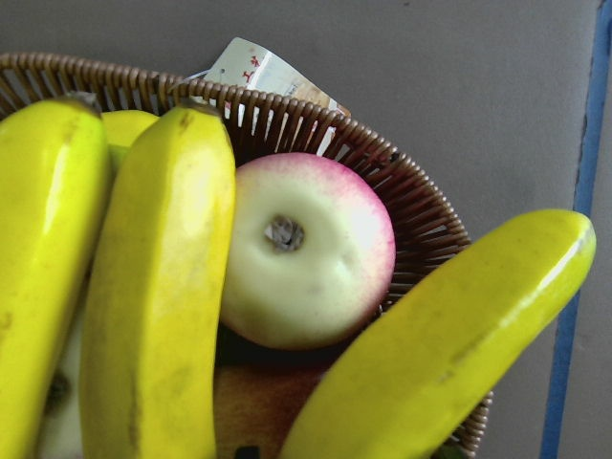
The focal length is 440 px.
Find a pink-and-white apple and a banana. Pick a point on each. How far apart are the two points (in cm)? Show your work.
Pink-and-white apple: pixel (311, 265), depth: about 15.2 cm
Banana: pixel (408, 380), depth: about 11.1 cm
Difference across the image: about 3.5 cm
Depth difference = 15.2 - 11.1 = 4.1 cm
Straight-line distance = sqrt(difference across the image^2 + depth difference^2) = sqrt(3.5^2 + 4.1^2) = 5.4 cm
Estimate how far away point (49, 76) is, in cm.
18.4
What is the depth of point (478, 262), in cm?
12.7
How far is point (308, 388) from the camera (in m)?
0.16
